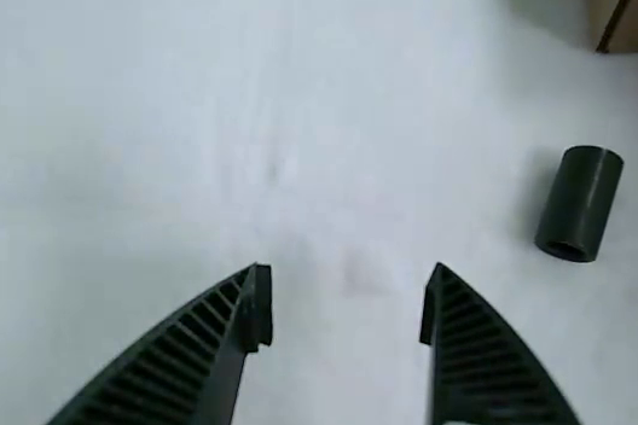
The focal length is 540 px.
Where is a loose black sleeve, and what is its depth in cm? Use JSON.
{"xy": [578, 204], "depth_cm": 16.4}
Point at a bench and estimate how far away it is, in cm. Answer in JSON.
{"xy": [154, 94], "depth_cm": 22.9}
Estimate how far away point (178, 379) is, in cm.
9.4
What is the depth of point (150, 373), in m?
0.09
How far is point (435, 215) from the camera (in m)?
0.19
